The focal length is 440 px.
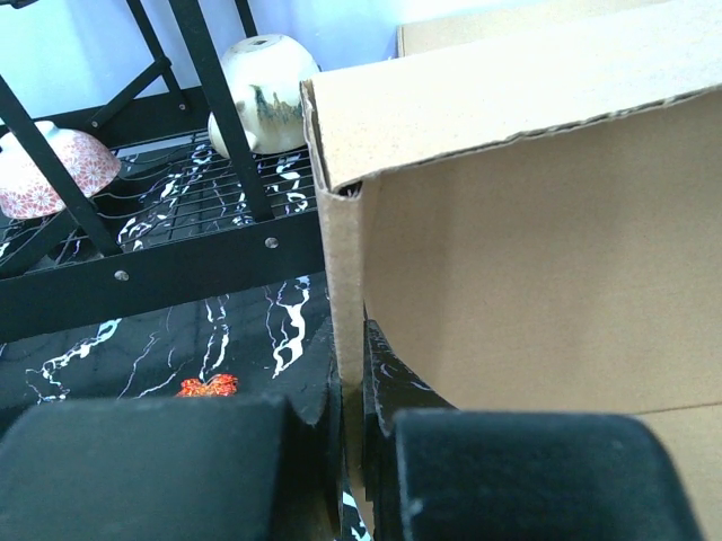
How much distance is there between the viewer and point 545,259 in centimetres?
16.1

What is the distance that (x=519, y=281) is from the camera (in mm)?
165

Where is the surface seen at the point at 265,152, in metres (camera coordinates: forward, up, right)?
(0.425, 0.118, -0.094)

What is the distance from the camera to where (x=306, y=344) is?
28.7cm

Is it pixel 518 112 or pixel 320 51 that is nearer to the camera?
pixel 518 112

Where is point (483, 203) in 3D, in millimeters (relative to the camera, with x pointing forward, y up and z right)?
(150, 24, 41)

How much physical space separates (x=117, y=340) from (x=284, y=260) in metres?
0.147

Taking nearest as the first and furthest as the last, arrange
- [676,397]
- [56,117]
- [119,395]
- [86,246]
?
[676,397]
[119,395]
[86,246]
[56,117]

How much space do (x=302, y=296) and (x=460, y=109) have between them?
0.243 metres

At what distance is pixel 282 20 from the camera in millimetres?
446

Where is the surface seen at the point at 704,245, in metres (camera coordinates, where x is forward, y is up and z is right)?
(0.162, 0.011, 0.128)

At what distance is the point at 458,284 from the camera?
0.540 feet

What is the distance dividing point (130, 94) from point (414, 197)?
0.424m

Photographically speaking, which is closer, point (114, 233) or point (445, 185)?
point (445, 185)

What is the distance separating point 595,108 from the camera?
0.079m

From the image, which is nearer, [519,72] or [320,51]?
[519,72]

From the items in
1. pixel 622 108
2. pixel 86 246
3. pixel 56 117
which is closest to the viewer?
pixel 622 108

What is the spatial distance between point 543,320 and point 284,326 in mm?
179

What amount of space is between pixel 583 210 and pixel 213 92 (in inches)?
6.87

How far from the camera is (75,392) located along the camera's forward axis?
0.974ft

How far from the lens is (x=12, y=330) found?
0.286 metres

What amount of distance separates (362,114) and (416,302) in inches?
3.72

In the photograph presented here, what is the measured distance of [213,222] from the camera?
39.4cm
